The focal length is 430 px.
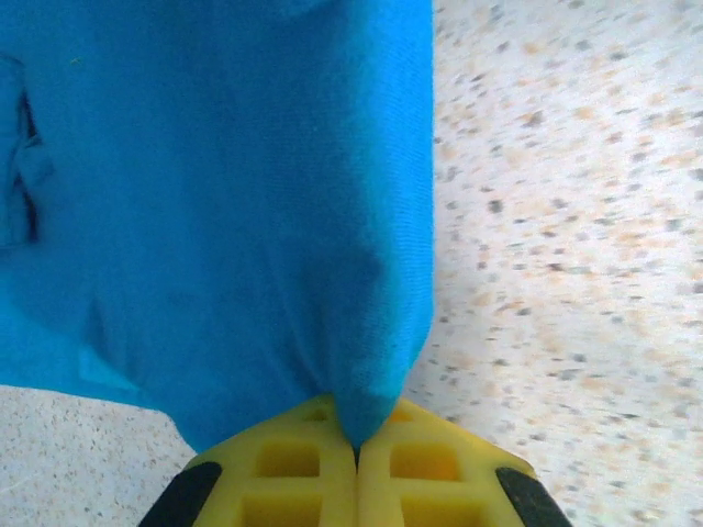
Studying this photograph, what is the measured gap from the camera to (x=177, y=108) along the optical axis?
0.477ft

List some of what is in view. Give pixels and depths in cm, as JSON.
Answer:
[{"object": "teal cloth", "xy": [220, 198], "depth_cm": 14.5}]

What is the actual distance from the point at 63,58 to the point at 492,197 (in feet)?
0.543

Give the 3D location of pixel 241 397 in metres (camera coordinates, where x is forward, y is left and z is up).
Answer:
(0.161, 0.042, -0.051)

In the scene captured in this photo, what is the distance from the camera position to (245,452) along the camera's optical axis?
67 millimetres

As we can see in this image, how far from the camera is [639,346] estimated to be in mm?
109

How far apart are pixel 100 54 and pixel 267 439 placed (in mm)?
154

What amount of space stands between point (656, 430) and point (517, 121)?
0.291ft

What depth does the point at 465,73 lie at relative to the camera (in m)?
0.116

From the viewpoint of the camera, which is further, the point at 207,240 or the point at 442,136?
the point at 207,240

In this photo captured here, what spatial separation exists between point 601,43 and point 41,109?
0.201 metres

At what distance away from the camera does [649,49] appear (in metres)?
0.098

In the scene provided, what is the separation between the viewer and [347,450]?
0.067 meters

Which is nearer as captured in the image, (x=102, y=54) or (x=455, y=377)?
(x=455, y=377)

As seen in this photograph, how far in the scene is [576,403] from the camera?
0.386ft

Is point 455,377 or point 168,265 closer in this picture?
point 455,377

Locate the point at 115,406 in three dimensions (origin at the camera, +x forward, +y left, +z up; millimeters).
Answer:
(212, 118, -72)

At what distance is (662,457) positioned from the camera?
0.111 metres
